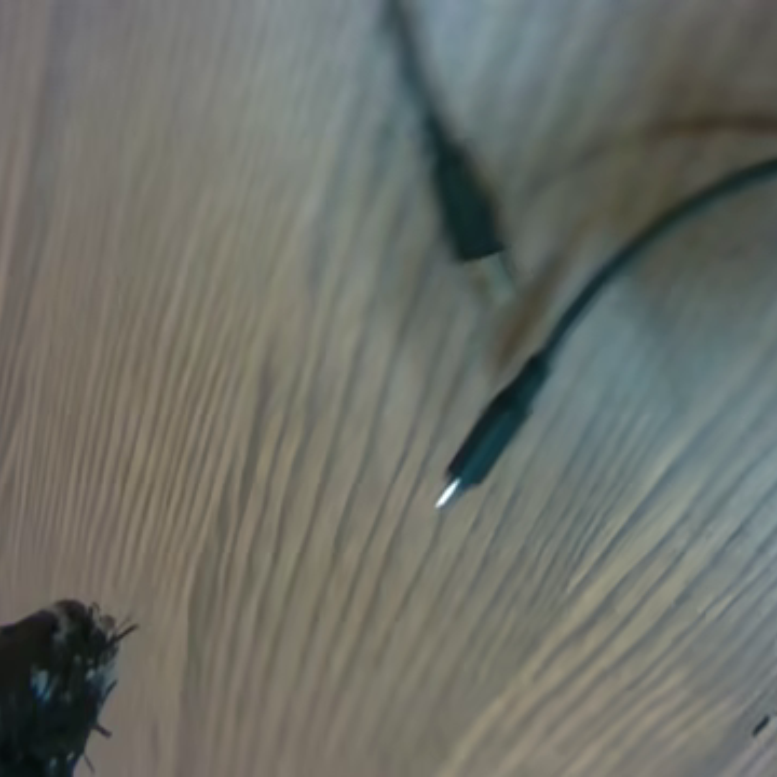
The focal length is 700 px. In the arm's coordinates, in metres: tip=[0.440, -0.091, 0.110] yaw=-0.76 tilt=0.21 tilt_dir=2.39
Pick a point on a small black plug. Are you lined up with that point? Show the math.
Small black plug: at (503, 417)
Spot straight below the gripper: (544, 342)
Offset right in the image ~ -0.011 m
Offset up in the image ~ -0.025 m
Image right, in the arm's axes = (cos(yaw), sin(yaw)) = (cos(-0.76), sin(-0.76)) = (0.725, -0.689)
Image up, in the arm's axes = (-sin(yaw), cos(yaw)) = (0.689, 0.725)
Move = offset right * image right + offset up * image up = -0.011 * (0.725, -0.689) + (-0.025) * (0.689, 0.725) = (-0.025, -0.011) m
New position = tip + move = (0.440, -0.091) + (-0.025, -0.011) = (0.415, -0.102) m
Length of the move = sqrt((-0.025)**2 + (-0.011)**2) = 0.027 m
Lined up (within 0.02 m)? 0.027 >= 0.02, so no
